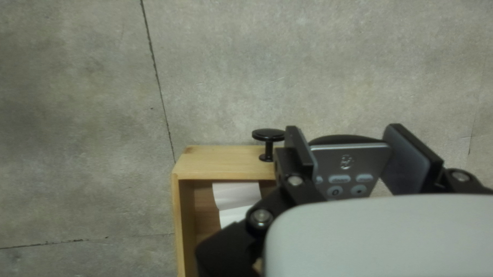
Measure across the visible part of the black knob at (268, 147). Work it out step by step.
Actual span ≈ 2.9 cm
Edges: (268, 128), (268, 161)
Span in pixels = 161 - 128 = 33 px
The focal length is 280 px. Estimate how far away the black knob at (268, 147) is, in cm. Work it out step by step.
Distance from the camera = focal length × actual span / span in pixels = 280 × 2.9 / 33 = 24.6 cm
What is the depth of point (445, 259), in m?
0.065
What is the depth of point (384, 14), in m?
0.241
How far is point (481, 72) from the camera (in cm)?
26.0
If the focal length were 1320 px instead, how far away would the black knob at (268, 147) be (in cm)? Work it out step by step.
Distance from the camera = focal length × actual span / span in pixels = 1320 × 2.9 / 33 = 116.0 cm
